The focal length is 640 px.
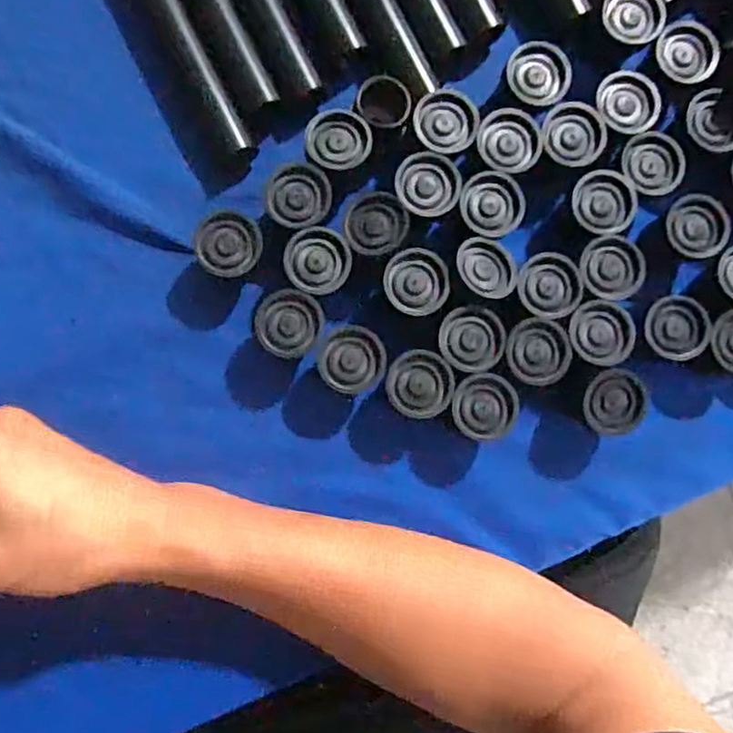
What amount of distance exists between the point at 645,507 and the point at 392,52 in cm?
29.3

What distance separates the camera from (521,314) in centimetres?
34.8

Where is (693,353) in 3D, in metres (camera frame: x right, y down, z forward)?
(0.173, -0.006, 0.359)

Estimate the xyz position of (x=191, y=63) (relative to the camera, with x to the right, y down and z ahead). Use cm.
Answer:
(-9.8, -16.7, 35.2)

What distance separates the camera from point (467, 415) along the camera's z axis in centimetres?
34.0

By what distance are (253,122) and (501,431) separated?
215 millimetres

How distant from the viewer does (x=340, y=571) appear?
0.29m

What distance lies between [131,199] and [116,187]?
0.40 inches

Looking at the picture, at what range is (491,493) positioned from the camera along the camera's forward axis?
36.8 cm

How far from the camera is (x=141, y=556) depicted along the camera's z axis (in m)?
0.27

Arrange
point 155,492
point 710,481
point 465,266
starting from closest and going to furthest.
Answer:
point 155,492, point 465,266, point 710,481

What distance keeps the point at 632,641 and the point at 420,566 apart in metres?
0.10

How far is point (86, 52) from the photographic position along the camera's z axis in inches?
13.90

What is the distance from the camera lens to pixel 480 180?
353 mm

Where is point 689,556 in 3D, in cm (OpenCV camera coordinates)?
(52.7, 31.6, 109.4)

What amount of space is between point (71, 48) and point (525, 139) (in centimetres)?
25.7

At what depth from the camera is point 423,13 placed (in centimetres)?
37.0

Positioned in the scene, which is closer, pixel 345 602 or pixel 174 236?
pixel 345 602

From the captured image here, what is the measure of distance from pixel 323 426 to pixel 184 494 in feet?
0.31

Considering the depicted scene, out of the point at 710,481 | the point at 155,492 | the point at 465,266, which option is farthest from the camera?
the point at 710,481

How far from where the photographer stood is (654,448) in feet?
1.25

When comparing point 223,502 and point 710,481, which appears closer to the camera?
point 223,502
